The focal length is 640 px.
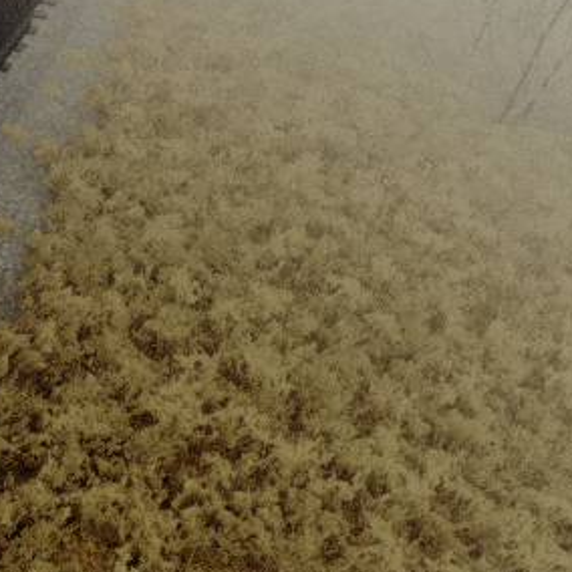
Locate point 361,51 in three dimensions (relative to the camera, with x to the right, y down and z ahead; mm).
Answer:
(1965, -6561, 18447)

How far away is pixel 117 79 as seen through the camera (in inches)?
500

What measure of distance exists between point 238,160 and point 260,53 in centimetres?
560

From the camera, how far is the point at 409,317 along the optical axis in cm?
914

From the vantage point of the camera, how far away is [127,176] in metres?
9.47

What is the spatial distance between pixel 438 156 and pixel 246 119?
4005 mm

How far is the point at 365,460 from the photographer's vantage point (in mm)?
7093

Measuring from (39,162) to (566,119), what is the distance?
13.3 m

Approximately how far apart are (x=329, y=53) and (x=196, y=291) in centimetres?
1095

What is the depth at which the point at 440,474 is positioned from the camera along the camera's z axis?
7434 millimetres

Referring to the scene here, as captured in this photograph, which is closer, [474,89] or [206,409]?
[206,409]

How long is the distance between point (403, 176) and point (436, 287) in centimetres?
322

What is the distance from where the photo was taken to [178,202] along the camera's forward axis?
9.53 meters

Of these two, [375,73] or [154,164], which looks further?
[375,73]

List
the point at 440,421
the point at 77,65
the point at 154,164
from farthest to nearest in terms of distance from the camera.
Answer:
the point at 77,65 → the point at 154,164 → the point at 440,421

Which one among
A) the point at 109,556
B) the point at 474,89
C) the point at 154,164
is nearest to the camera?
the point at 109,556

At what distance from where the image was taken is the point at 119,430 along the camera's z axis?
20.2ft

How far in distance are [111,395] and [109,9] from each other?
11.6 metres

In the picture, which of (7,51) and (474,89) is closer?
(7,51)

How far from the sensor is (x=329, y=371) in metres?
8.01

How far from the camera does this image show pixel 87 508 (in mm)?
5652

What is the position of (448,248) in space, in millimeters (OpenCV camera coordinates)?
(2471, -619, 10952)

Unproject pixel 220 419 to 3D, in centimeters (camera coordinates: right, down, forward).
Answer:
(-73, 141, 685)
